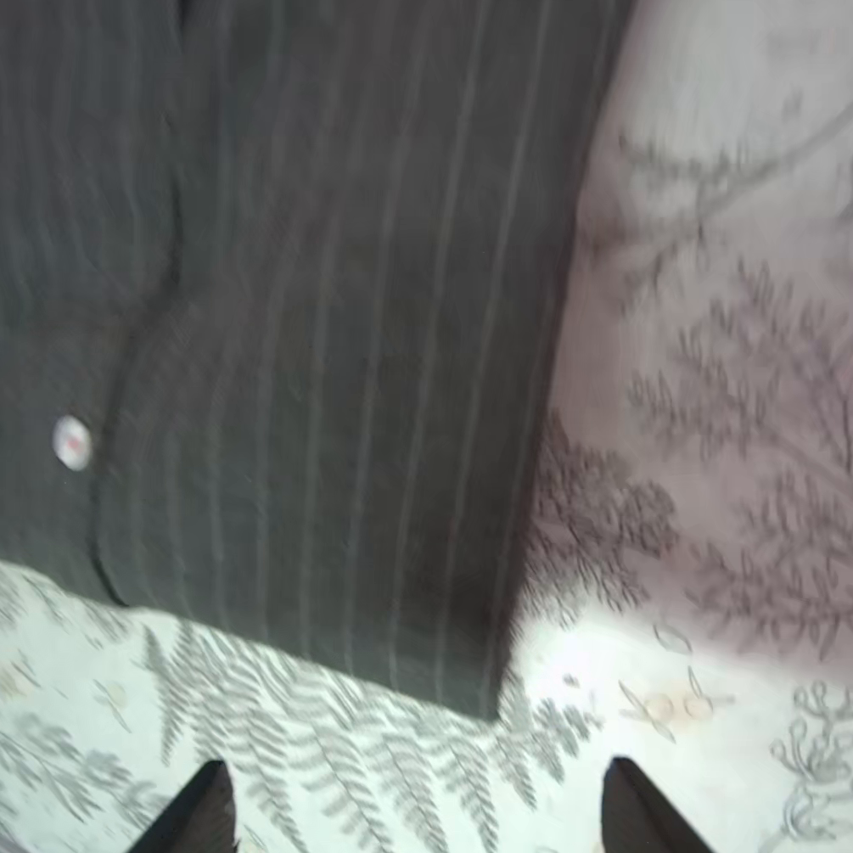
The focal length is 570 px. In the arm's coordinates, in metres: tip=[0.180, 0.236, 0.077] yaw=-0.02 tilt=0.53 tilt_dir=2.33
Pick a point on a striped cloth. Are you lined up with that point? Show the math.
Striped cloth: pixel (204, 204)
Going straight down, the gripper lands at: (487, 673)
Error right in the image ≈ -0.066 m
Error up in the image ≈ 0.105 m
Image right, in the arm's axes = (cos(yaw), sin(yaw)) = (cos(-0.02), sin(-0.02)) = (1.000, -0.020)
Image up, in the arm's axes = (-sin(yaw), cos(yaw)) = (0.020, 1.000)
Move = error right * image right + error up * image up = -0.066 * (1.000, -0.020) + 0.105 * (0.020, 1.000) = (-0.064, 0.106) m
Goal = tip + move = (0.180, 0.236) + (-0.064, 0.106) = (0.116, 0.342) m
Distance to move = sqrt((-0.064)^2 + 0.106^2) = 0.124 m
Lined up (within 0.02 m)? 0.124 >= 0.02, so no
